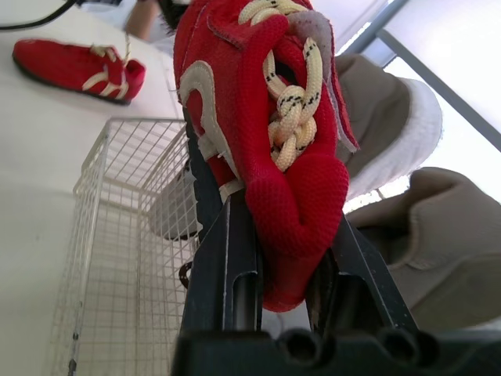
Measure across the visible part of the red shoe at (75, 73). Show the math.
Actual span ~ 6.2 cm
Edges: (71, 90), (83, 46)
Apparent span = sqrt((83 - 71)**2 + (90 - 46)**2) = 46 px
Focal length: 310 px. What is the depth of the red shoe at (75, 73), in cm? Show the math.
Depth = focal length * actual span / apparent span = 310 * 6.2 / 46 = 41.8 cm
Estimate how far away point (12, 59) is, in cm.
40.3
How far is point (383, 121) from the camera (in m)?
0.244
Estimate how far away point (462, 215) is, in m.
0.151
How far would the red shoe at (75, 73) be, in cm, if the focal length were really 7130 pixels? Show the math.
Depth = focal length * actual span / apparent span = 7130 * 6.2 / 46 = 961.0 cm
